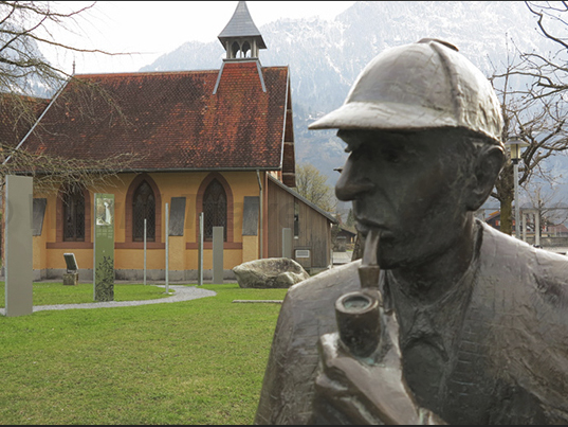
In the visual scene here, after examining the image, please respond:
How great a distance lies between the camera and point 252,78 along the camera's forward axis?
2929 centimetres

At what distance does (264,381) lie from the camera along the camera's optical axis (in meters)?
1.87

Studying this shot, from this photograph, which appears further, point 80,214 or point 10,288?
point 80,214

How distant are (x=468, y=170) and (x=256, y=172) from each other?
24797 millimetres

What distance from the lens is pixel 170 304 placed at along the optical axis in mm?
15338

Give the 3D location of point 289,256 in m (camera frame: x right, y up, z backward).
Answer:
(0.24, -1.96, -26.18)

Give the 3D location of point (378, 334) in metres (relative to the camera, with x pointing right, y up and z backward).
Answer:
(0.21, -0.26, -1.27)

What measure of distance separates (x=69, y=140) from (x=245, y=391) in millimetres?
23270

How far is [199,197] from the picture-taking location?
88.4 feet

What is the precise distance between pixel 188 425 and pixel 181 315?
7389mm

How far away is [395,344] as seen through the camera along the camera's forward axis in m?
1.28

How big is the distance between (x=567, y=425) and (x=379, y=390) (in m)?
0.65

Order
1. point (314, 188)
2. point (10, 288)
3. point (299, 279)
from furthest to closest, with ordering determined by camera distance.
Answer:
point (314, 188)
point (299, 279)
point (10, 288)

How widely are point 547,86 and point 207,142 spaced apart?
17.3 meters

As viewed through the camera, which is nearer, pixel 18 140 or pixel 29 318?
pixel 29 318

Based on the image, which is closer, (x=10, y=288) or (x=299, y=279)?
(x=10, y=288)

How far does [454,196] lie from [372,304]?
501 millimetres

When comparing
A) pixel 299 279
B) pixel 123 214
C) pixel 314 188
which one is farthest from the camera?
pixel 314 188

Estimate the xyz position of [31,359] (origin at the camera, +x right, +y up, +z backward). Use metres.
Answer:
(-3.90, -2.25, -8.86)

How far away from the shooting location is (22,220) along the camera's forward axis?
9.09m

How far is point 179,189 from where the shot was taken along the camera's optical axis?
88.7ft

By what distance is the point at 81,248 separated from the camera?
89.6 feet

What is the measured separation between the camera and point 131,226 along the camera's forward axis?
27440 mm
